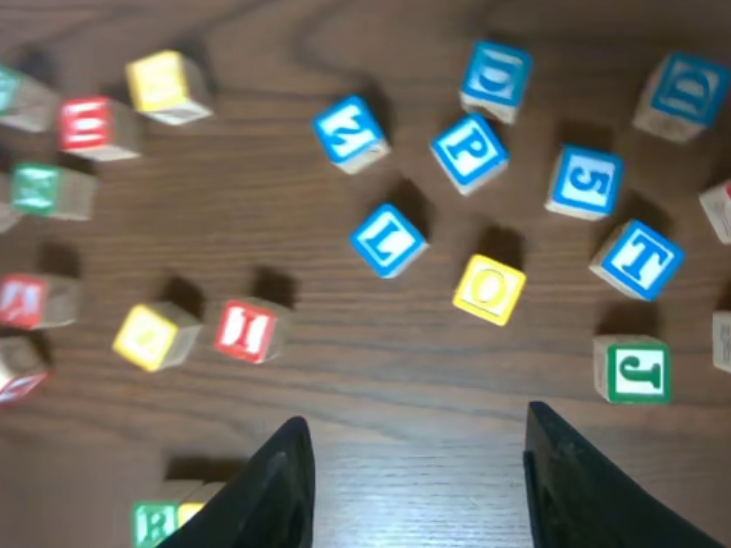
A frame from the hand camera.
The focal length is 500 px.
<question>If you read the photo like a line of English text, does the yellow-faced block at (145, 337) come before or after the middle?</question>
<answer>before</answer>
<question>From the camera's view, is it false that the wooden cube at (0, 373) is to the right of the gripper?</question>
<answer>yes</answer>
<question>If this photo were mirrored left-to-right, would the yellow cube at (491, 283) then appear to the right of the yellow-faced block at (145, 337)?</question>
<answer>no</answer>
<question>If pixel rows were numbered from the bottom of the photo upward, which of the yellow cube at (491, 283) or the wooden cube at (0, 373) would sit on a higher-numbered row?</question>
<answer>the yellow cube</answer>
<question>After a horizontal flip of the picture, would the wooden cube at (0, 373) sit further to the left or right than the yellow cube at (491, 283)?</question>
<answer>right</answer>
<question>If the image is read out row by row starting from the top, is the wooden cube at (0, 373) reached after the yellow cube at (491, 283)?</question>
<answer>yes</answer>
